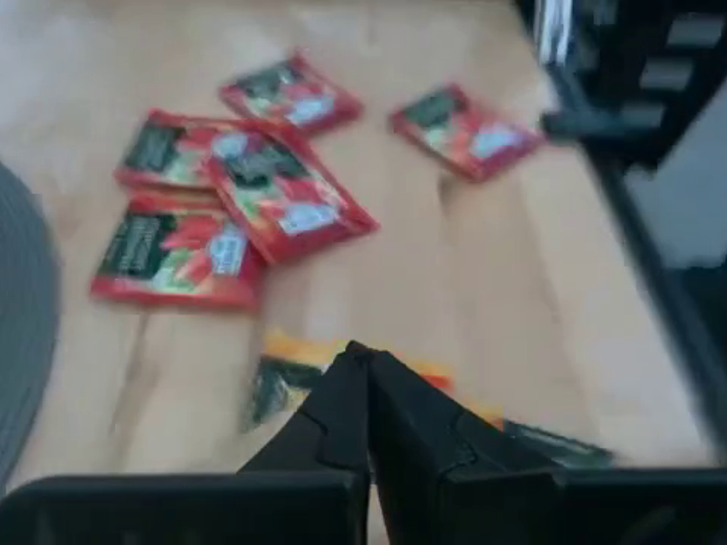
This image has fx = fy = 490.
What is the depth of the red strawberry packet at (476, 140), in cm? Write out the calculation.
True size: about 7.3 cm
Endpoints: (415, 103), (513, 163)
Size in the image = sqrt((513 - 415)^2 + (163 - 103)^2) = 115 px
Depth = focal length * true size / size in the image = 490 * 7.3 / 115 = 31.1 cm
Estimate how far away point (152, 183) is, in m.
0.26
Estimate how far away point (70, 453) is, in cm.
17.7
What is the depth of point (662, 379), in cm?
20.1
